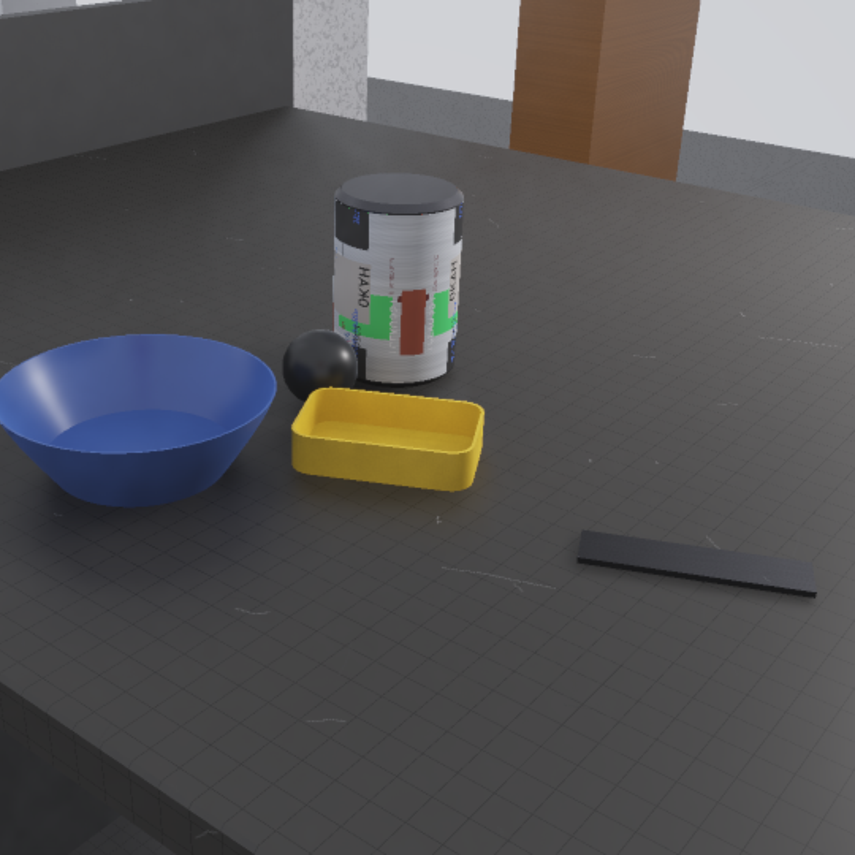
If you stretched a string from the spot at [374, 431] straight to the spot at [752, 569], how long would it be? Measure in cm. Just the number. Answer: 21.2
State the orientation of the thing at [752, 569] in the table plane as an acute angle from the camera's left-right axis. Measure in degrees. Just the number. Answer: 11
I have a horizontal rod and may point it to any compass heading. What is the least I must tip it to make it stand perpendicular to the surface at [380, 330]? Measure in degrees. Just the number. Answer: 0
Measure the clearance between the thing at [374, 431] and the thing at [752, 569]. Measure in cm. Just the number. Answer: 6.6
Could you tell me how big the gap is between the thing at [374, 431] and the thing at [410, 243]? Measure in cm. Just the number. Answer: 4.8
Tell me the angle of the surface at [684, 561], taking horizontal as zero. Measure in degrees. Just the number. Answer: 0
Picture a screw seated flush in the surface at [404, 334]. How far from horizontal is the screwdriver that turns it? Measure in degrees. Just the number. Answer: 0
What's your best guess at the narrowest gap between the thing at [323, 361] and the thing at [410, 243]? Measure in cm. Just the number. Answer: 1.1
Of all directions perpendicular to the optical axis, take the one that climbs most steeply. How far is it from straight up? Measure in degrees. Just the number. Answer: 27
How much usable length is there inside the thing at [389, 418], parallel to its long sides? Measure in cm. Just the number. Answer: 9.0
